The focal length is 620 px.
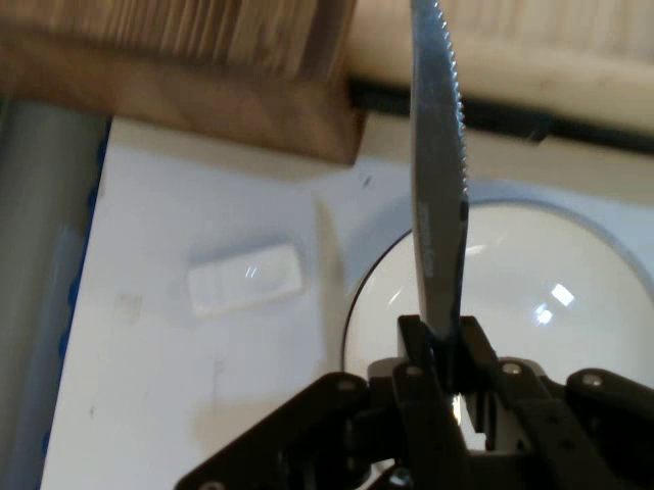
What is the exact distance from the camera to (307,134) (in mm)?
364

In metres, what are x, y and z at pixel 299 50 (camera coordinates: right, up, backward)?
(-0.013, 0.089, -0.285)

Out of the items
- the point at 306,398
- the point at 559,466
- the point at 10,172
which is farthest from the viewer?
the point at 10,172

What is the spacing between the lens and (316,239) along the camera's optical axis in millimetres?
408

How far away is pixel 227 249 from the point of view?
1.366 ft

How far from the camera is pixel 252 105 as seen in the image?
33.4cm

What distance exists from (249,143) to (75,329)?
0.17 meters

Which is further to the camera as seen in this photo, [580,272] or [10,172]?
[10,172]

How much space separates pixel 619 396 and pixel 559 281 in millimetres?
256

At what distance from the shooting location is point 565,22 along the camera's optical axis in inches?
14.89

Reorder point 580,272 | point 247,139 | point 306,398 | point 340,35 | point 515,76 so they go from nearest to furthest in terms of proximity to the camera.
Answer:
1. point 306,398
2. point 340,35
3. point 515,76
4. point 580,272
5. point 247,139

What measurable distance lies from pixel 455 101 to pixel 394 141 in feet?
0.87

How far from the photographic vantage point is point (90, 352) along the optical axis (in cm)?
41.9

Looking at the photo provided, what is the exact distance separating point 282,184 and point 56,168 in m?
0.30

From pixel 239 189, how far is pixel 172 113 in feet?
0.22

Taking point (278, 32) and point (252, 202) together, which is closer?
point (278, 32)

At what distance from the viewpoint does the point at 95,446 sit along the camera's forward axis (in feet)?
1.34

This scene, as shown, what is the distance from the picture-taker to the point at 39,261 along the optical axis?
0.61 m

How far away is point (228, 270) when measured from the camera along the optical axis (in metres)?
0.40

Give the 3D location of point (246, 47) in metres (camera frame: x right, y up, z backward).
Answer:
(-0.038, 0.092, -0.289)

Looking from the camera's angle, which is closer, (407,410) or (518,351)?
(407,410)

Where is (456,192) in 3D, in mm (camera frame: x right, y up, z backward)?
(32, 13, -153)

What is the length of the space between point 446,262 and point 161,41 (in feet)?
0.66
